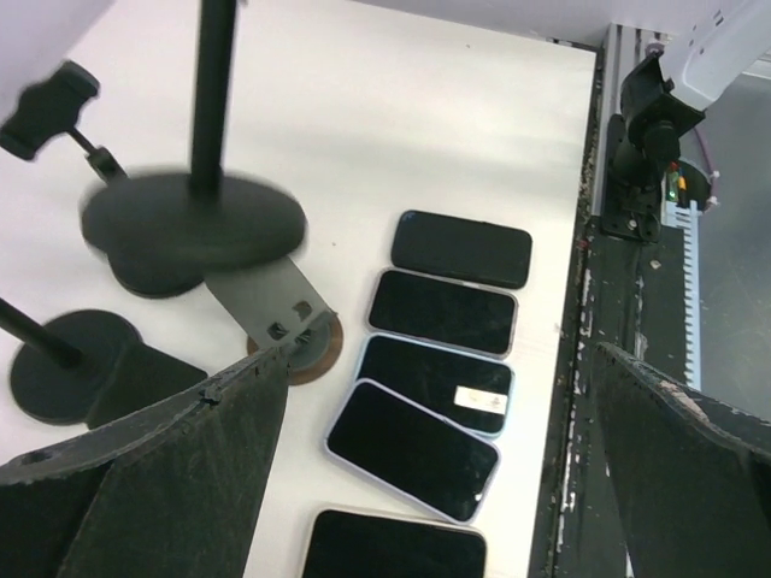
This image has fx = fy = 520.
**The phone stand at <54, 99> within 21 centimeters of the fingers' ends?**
no

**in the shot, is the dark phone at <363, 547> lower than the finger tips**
Yes.

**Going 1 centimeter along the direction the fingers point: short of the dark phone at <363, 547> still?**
yes

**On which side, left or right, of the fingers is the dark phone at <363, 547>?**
Hmm, left.

